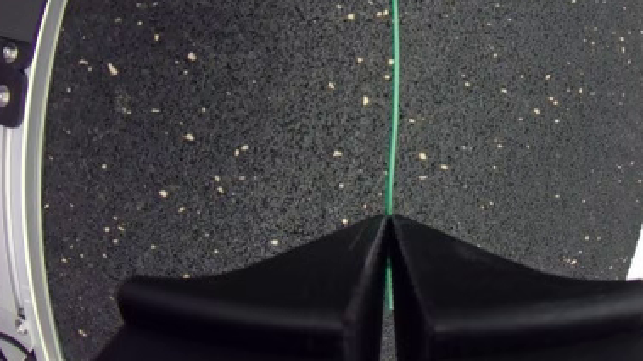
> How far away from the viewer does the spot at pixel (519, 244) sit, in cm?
About 30.5 centimeters
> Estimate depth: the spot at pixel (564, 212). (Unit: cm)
About 30.6 centimeters
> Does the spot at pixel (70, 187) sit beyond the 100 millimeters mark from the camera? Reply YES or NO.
YES
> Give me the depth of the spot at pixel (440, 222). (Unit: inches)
About 11.4 inches
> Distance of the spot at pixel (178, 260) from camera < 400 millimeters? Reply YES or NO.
YES
